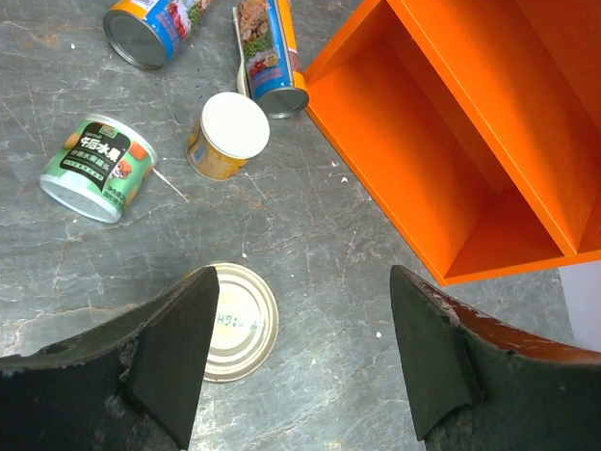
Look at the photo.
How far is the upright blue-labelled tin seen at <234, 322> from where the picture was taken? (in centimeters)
26.9 centimeters

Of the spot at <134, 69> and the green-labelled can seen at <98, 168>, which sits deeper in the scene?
The spot at <134, 69>

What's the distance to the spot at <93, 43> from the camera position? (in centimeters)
38.4 centimeters

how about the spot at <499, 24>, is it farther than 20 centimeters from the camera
Yes

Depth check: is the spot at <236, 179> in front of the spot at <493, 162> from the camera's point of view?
Yes

